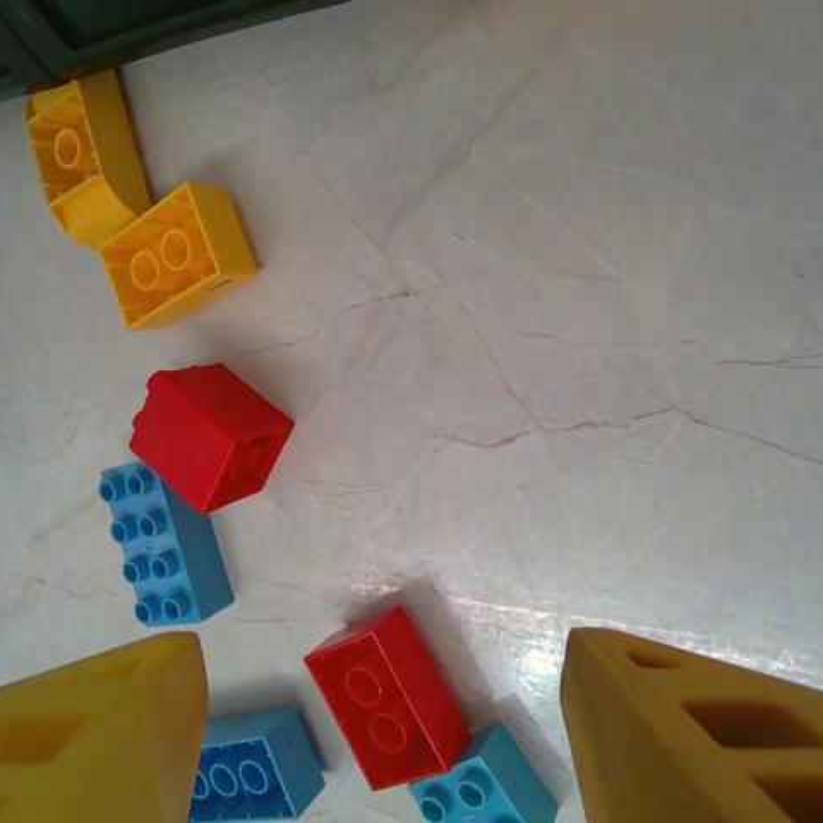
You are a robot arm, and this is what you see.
To get closer to the red brick @ [216, 434], which way should the gripper slide sideways in the camera's view, left or right?
Answer: left
After mirroring the image left-to-right, is the blue brick @ [165, 544] on the right or left side?
Answer: right
Do you disagree or agree: the gripper isn't to the right of the red brick @ [216, 434] in the wrist camera image.
Answer: disagree
